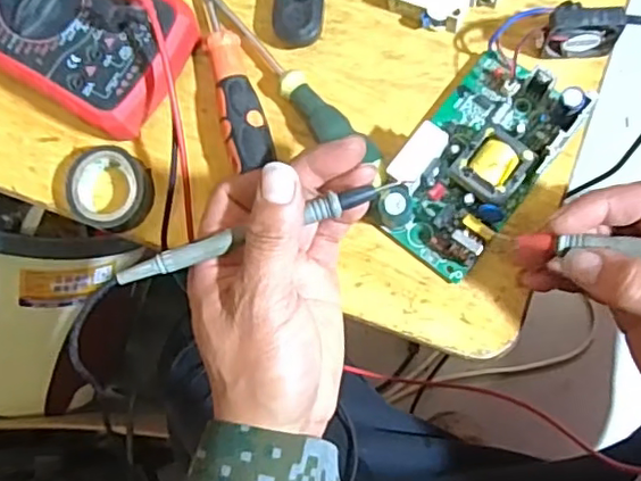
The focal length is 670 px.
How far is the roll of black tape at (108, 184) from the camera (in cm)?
38.7
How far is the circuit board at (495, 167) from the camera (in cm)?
36.8
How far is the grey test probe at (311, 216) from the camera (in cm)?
32.0
